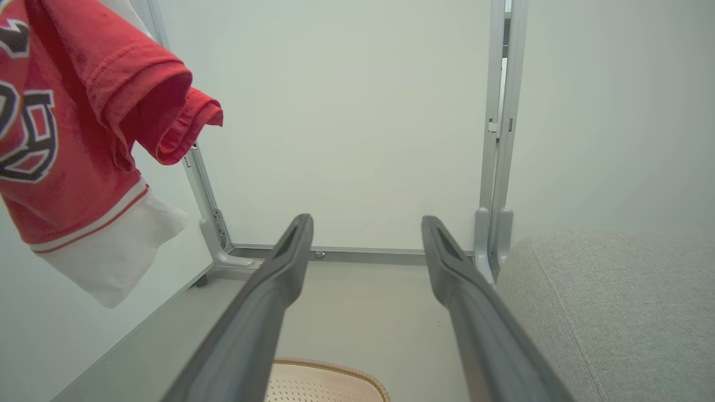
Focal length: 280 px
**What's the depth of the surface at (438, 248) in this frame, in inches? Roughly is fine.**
4

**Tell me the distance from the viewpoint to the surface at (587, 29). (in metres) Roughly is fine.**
0.62

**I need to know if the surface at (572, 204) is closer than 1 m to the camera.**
yep

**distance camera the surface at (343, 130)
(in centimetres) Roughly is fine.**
84

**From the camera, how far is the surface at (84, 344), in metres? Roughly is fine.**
0.59

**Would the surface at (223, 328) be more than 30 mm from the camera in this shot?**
yep

